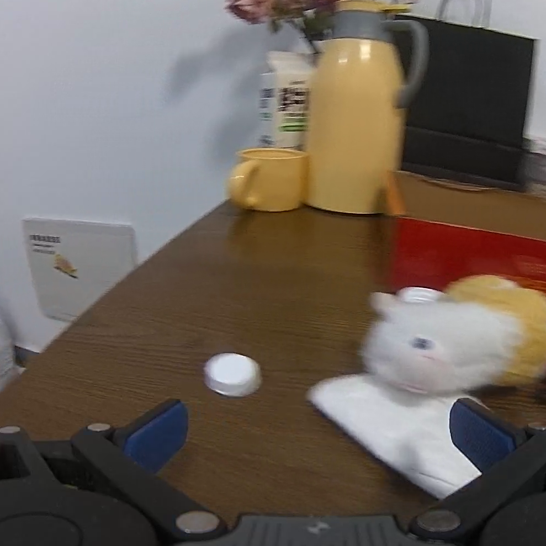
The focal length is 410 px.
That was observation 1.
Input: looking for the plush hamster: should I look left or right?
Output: right
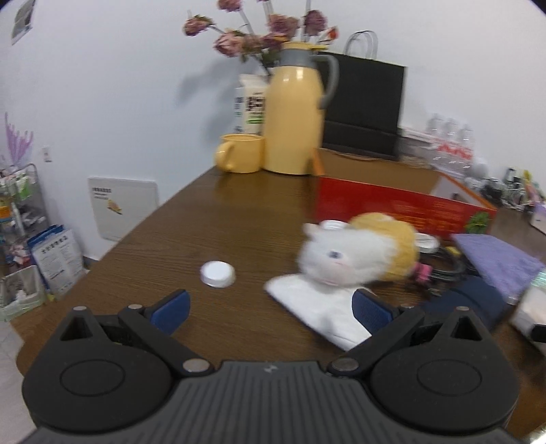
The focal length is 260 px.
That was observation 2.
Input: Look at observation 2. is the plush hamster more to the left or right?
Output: right
